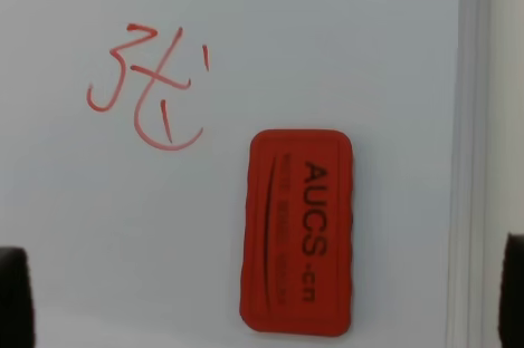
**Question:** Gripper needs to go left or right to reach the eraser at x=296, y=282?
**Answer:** right

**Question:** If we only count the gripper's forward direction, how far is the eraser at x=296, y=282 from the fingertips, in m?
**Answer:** 0.183

